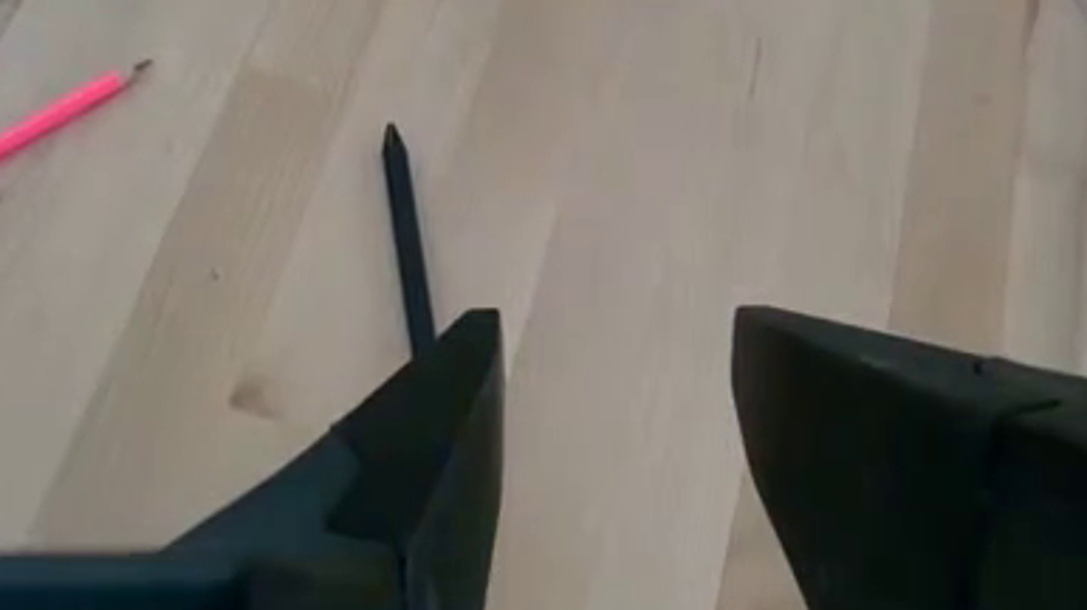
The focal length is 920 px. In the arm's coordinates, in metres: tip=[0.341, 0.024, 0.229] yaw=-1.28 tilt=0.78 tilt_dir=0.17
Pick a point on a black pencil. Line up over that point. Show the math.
Black pencil: pixel (405, 210)
Going straight down, the gripper lands at: (503, 520)
Offset right in the picture ≈ -0.041 m
Offset up in the picture ≈ 0.115 m
Picture right, in the arm's axes = (cos(yaw), sin(yaw)) = (cos(-1.28), sin(-1.28)) = (0.287, -0.958)
Picture up, in the arm's axes = (-sin(yaw), cos(yaw)) = (0.958, 0.287)
Move = offset right * picture right + offset up * picture up = -0.041 * (0.287, -0.958) + 0.115 * (0.958, 0.287) = (0.098, 0.072) m
New position = tip + move = (0.341, 0.024) + (0.098, 0.072) = (0.439, 0.096) m
Length of the move = sqrt(0.098^2 + 0.072^2) = 0.122 m
Lined up before the move (within 0.02 m)? 0.122 >= 0.02, so no
